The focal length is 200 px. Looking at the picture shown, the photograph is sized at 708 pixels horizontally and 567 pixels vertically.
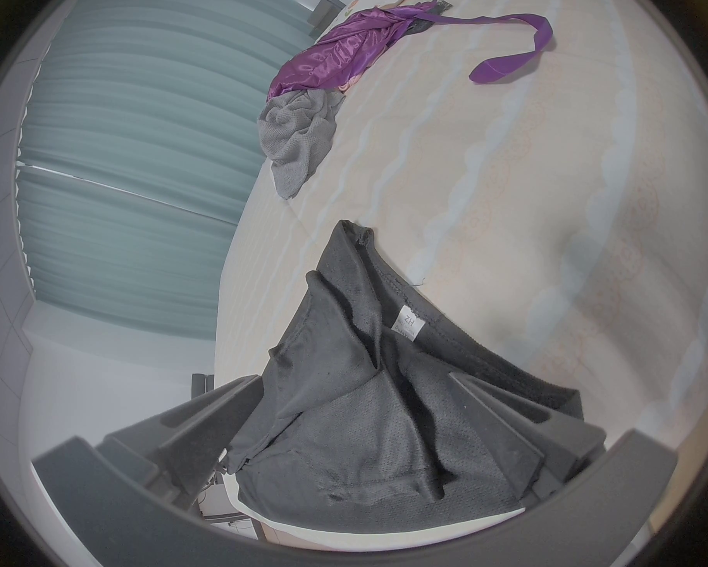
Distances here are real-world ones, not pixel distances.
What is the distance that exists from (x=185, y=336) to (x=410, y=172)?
287.9 centimetres

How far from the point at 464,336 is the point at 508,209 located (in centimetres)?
7.2

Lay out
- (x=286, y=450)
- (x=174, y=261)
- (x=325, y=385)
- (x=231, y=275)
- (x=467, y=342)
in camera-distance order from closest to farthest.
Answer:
(x=467, y=342) < (x=325, y=385) < (x=286, y=450) < (x=231, y=275) < (x=174, y=261)

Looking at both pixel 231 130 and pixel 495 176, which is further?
pixel 231 130

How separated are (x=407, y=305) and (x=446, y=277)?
3.1 centimetres

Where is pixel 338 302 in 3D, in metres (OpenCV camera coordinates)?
(-0.012, 0.015, 0.154)

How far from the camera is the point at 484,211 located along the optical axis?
0.098 meters

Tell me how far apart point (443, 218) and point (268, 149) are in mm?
331

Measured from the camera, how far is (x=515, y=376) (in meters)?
0.071

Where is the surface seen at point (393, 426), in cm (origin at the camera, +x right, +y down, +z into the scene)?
(2.2, 7.9, 9.6)

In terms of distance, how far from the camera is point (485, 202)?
3.87 inches

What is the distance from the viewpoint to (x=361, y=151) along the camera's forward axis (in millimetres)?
204

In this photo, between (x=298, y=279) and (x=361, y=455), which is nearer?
(x=361, y=455)

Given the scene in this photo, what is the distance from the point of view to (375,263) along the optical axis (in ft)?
0.493

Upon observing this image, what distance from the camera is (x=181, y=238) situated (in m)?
1.325

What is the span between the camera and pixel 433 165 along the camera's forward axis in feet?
0.424

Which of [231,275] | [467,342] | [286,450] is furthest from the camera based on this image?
[231,275]

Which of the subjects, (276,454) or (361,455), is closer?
(361,455)

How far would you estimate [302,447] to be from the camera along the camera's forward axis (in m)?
0.159

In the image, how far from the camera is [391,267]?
0.145 metres

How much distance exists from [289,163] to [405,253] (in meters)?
0.287

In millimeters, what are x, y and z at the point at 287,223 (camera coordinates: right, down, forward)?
(-118, -106, 337)

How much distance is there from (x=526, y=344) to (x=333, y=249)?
0.507ft
